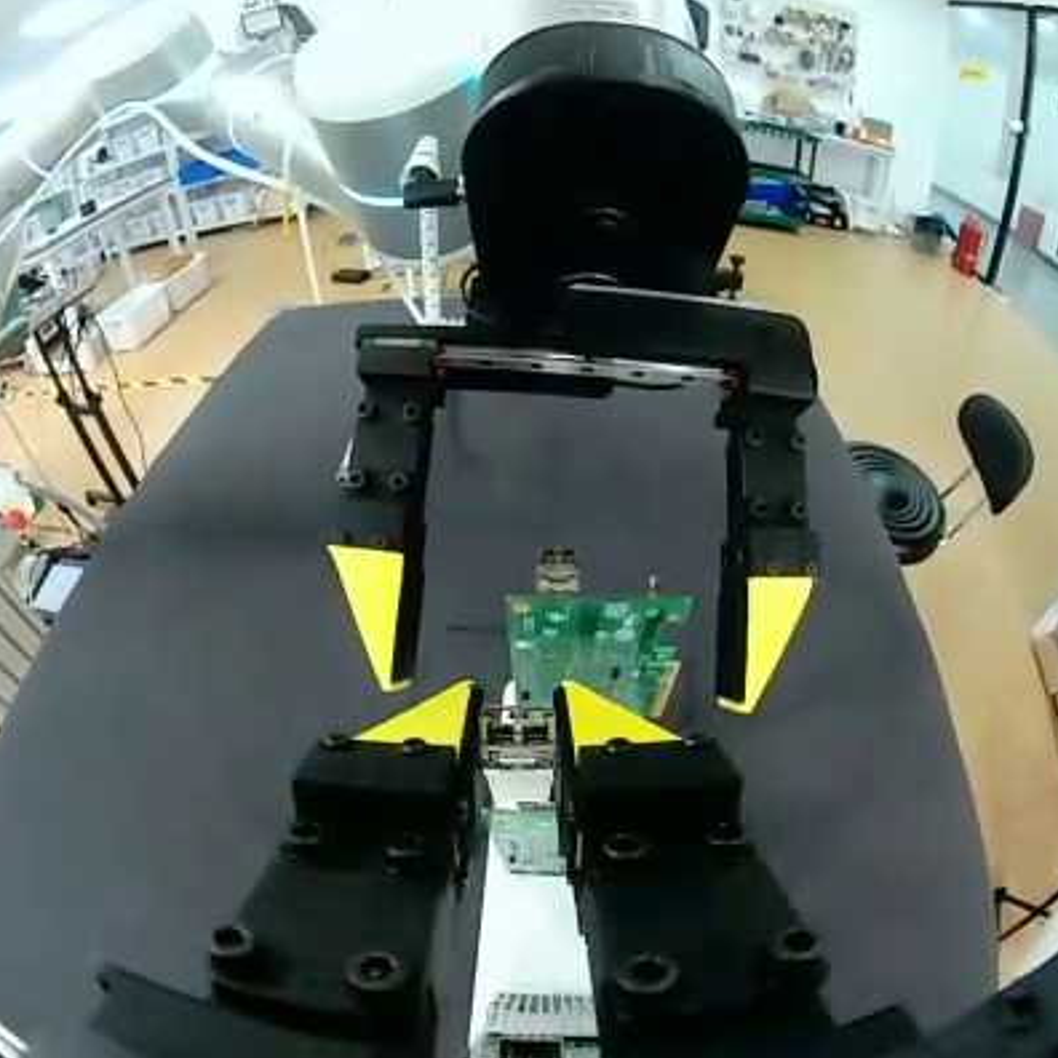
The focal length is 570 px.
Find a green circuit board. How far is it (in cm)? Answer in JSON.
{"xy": [602, 642], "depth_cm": 20.6}
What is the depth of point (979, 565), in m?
1.272
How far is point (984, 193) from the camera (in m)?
2.912
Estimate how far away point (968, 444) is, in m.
0.883
